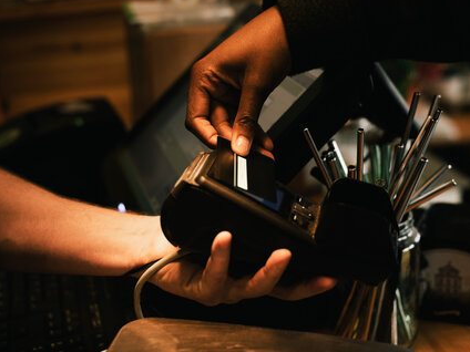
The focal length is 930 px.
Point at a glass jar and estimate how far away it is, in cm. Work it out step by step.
Pixel: (407, 281)
Edges: (405, 345), (409, 213)
Span in pixels = sqrt((409 - 405)^2 + (345 - 213)^2) = 132 px
Real span ≈ 12.5 cm
Distance from the camera = focal length * real span / span in pixels = 930 * 12.5 / 132 = 88.1 cm
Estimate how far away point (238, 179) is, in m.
0.74
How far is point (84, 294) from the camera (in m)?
1.02
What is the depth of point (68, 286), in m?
1.05
